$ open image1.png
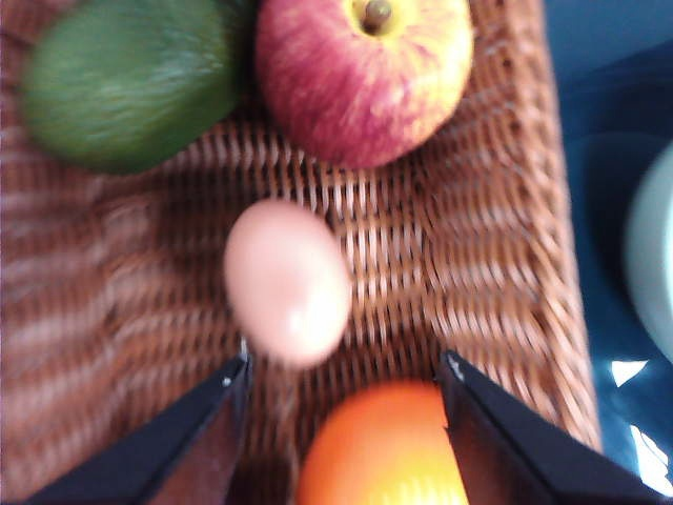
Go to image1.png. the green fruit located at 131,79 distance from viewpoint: 138 millimetres
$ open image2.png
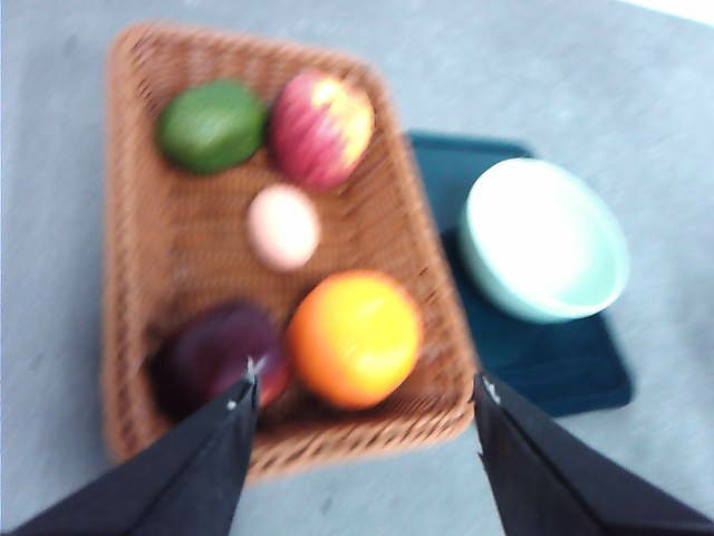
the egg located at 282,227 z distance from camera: 327 millimetres
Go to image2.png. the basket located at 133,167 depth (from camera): 290 millimetres
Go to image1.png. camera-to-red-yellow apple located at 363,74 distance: 131 millimetres
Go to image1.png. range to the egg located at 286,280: 158 millimetres
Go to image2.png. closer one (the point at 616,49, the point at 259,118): the point at 259,118
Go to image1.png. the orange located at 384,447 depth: 150 millimetres
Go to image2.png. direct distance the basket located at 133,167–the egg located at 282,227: 92 millimetres
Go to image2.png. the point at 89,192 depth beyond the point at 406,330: 50 millimetres
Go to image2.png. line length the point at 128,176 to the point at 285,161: 110 millimetres
